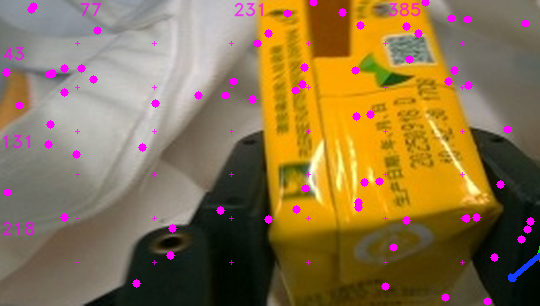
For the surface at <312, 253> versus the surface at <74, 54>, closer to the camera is the surface at <312, 253>.
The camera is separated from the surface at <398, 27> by 8.2 centimetres.
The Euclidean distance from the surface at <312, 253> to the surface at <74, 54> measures 22.0 centimetres.
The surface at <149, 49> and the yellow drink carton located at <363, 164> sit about 11.1 centimetres from each other.
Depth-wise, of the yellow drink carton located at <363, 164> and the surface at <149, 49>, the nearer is the yellow drink carton located at <363, 164>.
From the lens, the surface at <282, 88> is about 7.8 centimetres away.
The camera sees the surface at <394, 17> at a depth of 8.4 centimetres.
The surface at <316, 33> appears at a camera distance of 8.4 centimetres.
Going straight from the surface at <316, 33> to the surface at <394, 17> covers 1.6 centimetres.
